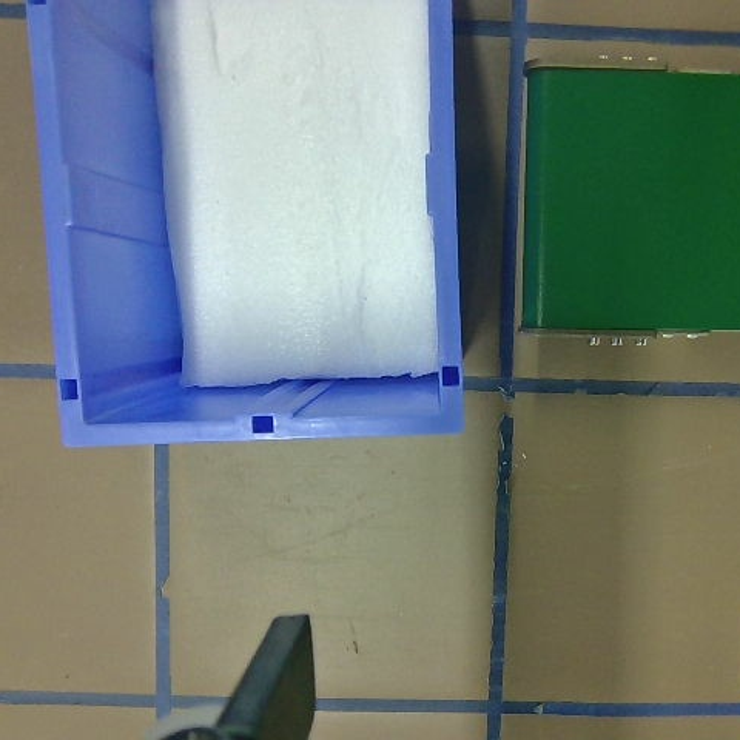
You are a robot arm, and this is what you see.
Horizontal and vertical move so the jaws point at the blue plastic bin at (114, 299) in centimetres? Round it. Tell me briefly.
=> Slide 21 cm left and 7 cm up.
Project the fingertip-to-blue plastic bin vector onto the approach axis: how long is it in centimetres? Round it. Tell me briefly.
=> Around 24 cm to go.
